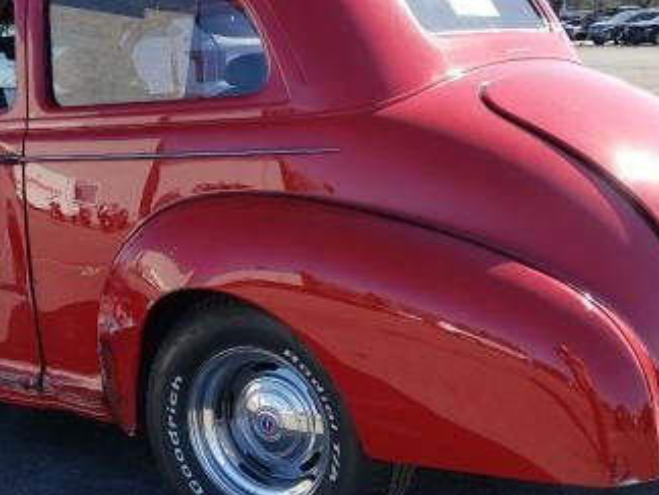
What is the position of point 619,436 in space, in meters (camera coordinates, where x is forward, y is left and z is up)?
(2.36, -0.66, -0.43)

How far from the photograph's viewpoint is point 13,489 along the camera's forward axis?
3.44 meters

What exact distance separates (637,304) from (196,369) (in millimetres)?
1259

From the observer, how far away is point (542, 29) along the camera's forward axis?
12.5 ft

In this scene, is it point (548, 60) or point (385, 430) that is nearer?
point (385, 430)

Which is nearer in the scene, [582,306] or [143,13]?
[582,306]

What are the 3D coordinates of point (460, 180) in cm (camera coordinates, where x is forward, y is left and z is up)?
(263, -34, 17)

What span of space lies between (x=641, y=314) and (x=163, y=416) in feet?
4.67

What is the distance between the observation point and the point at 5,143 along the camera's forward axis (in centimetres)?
338

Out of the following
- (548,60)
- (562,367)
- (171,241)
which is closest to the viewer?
(562,367)

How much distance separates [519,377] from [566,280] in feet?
0.91

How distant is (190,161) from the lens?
295 cm

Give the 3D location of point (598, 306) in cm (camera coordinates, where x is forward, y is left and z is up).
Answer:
(244, -63, -14)

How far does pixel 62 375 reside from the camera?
339 cm

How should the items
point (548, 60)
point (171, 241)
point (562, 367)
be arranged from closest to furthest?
1. point (562, 367)
2. point (171, 241)
3. point (548, 60)

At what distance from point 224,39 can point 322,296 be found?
37.3 inches

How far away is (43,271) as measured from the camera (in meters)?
3.32

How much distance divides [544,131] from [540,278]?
1.73ft

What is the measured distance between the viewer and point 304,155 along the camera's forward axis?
9.13 ft

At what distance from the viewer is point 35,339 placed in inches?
135

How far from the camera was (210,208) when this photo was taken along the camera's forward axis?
286 centimetres

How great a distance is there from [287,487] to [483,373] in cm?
86

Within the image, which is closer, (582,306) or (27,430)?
(582,306)
